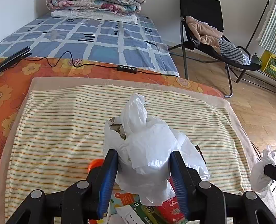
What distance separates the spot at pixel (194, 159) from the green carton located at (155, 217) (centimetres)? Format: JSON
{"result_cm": 12}
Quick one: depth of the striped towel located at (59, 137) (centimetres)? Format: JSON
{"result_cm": 29}
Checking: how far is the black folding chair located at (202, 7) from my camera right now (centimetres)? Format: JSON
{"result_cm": 127}
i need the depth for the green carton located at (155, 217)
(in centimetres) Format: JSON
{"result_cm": 20}
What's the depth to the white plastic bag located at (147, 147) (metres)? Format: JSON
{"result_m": 0.11}
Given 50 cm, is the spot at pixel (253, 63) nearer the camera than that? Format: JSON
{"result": false}
